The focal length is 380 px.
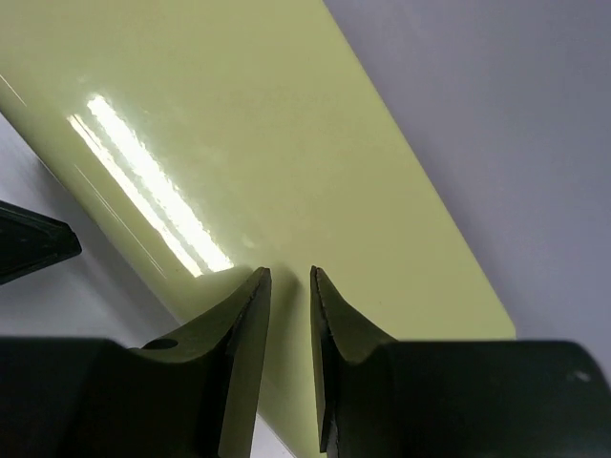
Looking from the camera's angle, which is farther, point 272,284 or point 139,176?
point 272,284

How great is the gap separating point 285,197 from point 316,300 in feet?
0.190

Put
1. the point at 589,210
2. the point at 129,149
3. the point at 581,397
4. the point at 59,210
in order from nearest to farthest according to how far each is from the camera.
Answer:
the point at 581,397
the point at 129,149
the point at 59,210
the point at 589,210

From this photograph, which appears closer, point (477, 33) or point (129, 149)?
point (129, 149)

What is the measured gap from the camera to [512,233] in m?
0.435

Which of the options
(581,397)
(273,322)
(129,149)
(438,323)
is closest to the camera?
(581,397)

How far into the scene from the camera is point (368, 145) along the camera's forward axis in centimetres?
18.3

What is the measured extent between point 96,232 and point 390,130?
25.5 centimetres

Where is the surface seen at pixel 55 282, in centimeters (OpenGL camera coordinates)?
(-20.0, -3.9, -29.6)

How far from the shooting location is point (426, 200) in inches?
7.81

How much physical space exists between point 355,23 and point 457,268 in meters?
0.324

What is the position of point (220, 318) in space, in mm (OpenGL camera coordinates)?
(-21, -21, -93)

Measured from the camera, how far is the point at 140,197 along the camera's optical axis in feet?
0.453

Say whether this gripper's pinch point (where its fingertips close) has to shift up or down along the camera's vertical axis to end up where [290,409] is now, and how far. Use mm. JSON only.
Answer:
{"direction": "down", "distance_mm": 60}

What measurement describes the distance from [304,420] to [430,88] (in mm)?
356

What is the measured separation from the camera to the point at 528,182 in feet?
1.246

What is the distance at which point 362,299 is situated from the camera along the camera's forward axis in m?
0.178

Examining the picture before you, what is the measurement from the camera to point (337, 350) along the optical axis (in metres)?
0.072

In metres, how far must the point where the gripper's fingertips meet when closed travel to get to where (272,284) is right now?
0.013

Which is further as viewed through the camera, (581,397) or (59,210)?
(59,210)

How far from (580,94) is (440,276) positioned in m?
0.223

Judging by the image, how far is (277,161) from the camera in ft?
0.530

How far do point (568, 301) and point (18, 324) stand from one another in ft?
1.817

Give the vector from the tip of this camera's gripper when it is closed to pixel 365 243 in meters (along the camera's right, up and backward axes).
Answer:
(0.035, 0.012, -0.030)

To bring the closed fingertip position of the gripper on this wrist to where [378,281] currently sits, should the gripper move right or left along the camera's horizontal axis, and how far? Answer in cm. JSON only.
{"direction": "right", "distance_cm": 4.2}

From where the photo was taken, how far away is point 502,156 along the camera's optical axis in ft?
1.258

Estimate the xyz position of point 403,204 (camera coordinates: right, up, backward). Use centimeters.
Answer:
(5.0, 1.5, -19.1)
